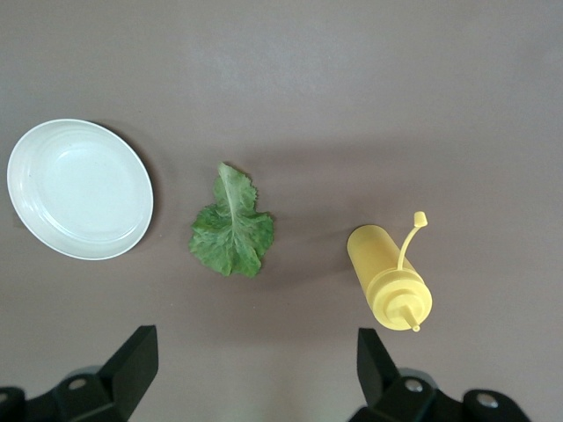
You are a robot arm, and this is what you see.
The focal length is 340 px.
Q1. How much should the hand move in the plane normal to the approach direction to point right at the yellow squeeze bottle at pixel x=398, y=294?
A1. right 0.126 m, then down 0.042 m

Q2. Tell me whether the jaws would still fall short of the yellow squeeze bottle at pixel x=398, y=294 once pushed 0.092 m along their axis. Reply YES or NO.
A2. YES

